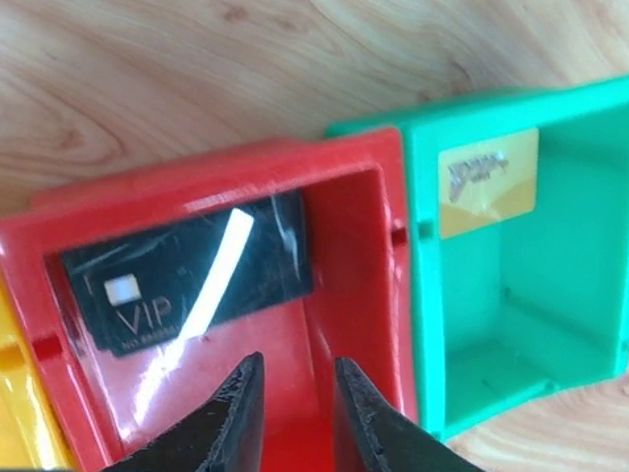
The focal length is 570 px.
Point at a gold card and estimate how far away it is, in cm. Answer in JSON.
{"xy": [488, 169], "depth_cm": 25.3}
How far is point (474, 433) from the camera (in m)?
0.370
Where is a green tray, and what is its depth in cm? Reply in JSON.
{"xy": [524, 284], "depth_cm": 30.7}
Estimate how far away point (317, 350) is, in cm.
27.5
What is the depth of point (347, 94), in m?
0.246
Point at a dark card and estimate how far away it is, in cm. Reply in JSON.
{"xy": [186, 274], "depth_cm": 21.5}
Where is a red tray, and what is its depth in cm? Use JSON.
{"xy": [348, 321], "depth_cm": 23.0}
